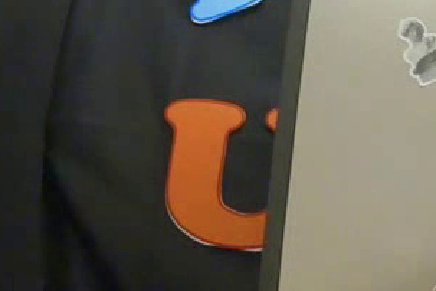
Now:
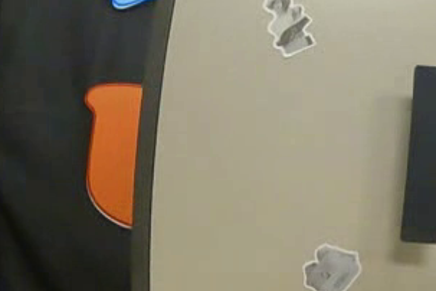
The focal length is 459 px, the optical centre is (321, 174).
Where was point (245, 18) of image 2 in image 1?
[380, 44]
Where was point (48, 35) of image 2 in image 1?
[124, 48]
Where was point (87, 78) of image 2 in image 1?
[166, 93]
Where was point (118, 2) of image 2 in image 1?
[197, 16]
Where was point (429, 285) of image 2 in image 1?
out of view
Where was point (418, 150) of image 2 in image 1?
out of view
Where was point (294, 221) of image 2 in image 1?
[429, 244]
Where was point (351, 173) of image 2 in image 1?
out of view
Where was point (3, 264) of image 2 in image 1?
[72, 276]
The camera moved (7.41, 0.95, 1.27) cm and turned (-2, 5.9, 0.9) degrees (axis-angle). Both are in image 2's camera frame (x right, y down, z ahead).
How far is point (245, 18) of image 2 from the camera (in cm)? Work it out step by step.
Same point in image 1: (380, 44)
Lens distortion: too large to triangulate
Depth by eye: about 36.0 cm
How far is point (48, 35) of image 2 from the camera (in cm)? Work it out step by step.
Same point in image 1: (124, 48)
Lens distortion: too large to triangulate
Depth by eye: about 87.6 cm
